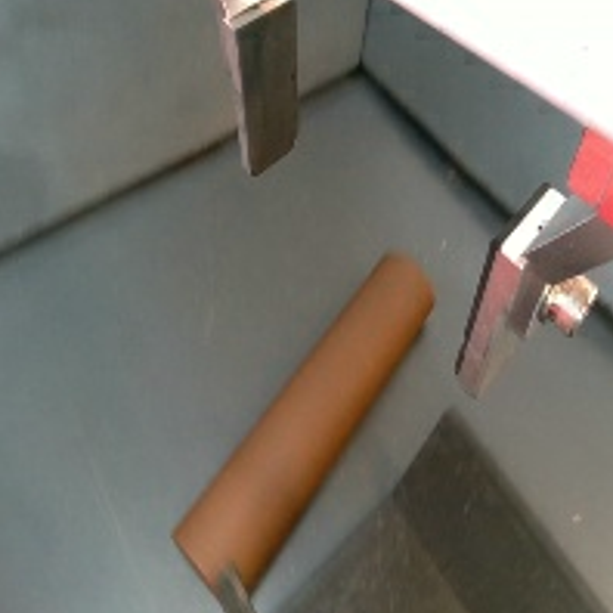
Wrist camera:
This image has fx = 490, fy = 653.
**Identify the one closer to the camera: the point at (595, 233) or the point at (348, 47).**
I'd say the point at (595, 233).

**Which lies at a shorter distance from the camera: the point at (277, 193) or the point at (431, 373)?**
It looks like the point at (431, 373) is nearer.

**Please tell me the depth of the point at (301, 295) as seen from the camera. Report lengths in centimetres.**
27 centimetres from the camera.

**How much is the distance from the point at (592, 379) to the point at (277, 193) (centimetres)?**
~20 centimetres

